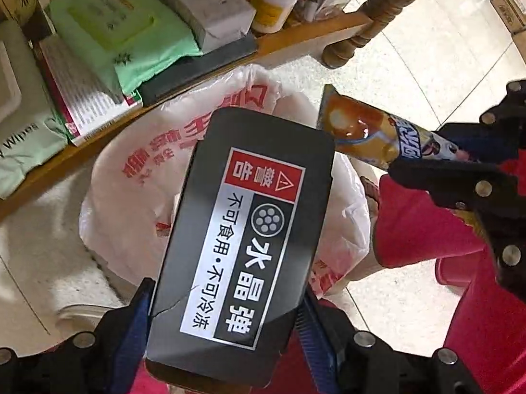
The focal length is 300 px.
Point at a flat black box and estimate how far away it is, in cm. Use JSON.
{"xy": [245, 240], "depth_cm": 9.9}
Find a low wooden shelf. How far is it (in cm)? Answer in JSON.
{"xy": [299, 38], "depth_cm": 33.5}
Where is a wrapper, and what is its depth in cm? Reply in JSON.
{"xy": [365, 129], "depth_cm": 10.6}
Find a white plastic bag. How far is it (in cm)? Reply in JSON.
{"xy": [149, 168], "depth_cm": 30.8}
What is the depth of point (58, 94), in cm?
25.9
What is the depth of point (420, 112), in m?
0.580
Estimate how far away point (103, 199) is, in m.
0.239
